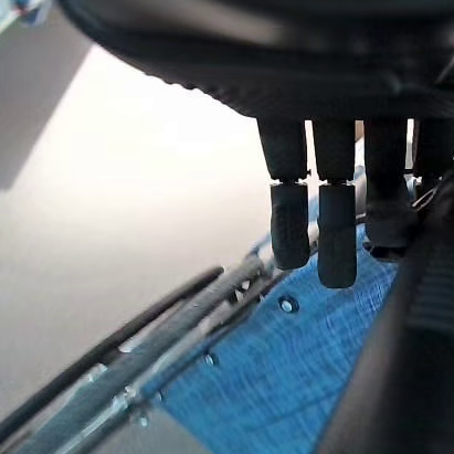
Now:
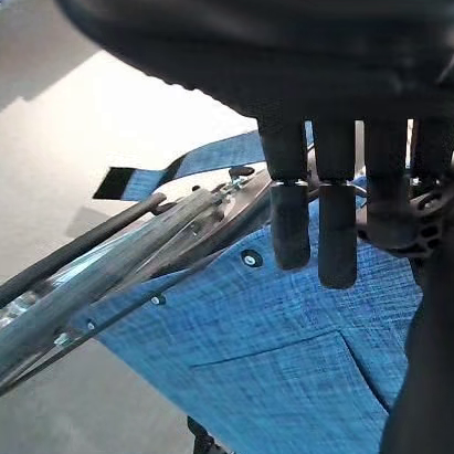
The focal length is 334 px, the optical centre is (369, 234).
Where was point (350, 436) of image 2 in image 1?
hidden
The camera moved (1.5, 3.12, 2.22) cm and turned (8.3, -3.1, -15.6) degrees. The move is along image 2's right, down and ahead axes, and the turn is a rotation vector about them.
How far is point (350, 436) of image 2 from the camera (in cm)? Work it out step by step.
In image 1: hidden, so can't triangulate
Depth: about 26.3 cm
